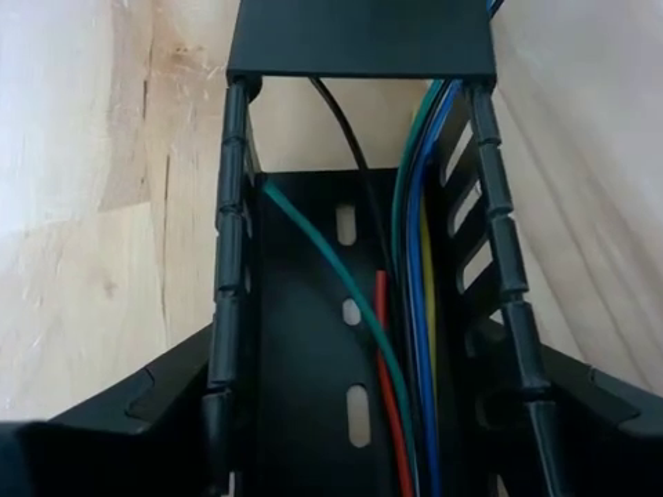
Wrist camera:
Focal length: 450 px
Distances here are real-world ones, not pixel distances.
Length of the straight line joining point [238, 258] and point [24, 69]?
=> Just about 5.4 in.
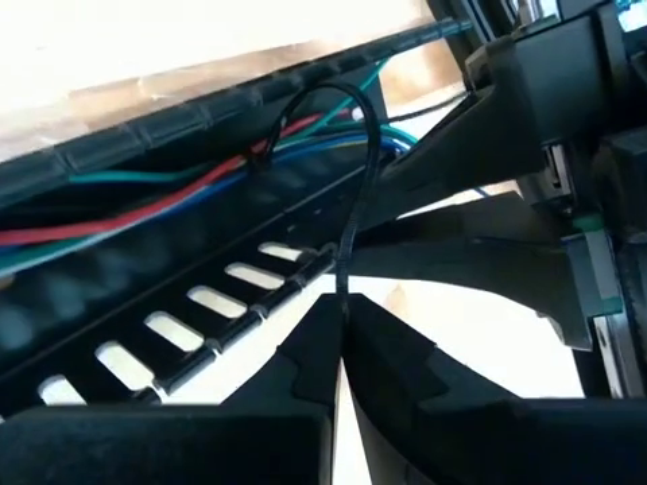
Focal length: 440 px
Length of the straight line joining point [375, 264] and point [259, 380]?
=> Just about 2.7 in.
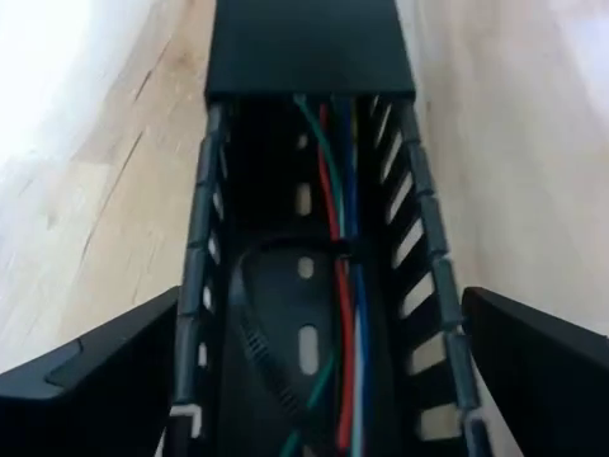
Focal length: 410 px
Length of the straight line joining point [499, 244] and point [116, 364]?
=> Just about 4.9 in.
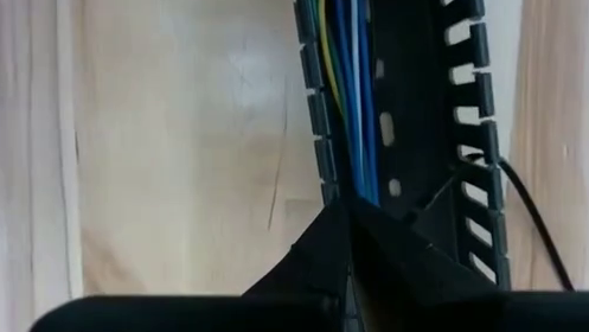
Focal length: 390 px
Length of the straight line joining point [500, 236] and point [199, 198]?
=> Just about 4.8 in.
